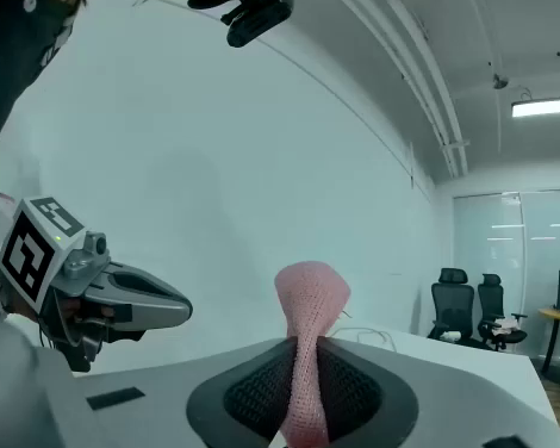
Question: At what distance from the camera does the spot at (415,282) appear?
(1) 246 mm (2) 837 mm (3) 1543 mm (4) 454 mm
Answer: 3

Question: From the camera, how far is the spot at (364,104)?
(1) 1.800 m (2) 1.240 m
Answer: 2

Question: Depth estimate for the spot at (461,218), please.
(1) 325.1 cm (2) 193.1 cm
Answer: 2

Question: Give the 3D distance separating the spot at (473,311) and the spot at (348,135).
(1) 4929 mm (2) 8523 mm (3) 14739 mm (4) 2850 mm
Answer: 4

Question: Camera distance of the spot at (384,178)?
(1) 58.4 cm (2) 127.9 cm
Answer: 2

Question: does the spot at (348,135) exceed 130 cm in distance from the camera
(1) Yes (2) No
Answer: 2

